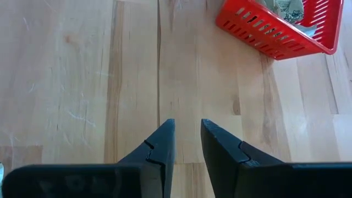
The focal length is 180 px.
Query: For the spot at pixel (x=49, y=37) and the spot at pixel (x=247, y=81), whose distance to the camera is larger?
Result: the spot at pixel (x=247, y=81)
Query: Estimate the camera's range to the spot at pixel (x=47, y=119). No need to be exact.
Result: around 14 cm
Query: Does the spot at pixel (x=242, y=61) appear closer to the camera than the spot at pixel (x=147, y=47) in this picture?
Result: no
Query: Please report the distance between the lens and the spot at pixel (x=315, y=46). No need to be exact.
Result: around 16 cm
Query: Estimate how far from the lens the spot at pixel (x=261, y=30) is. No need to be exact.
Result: around 17 cm
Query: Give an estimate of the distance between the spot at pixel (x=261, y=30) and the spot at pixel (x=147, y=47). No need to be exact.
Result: around 11 cm
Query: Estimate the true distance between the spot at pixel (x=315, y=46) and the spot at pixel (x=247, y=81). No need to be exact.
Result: around 6 cm
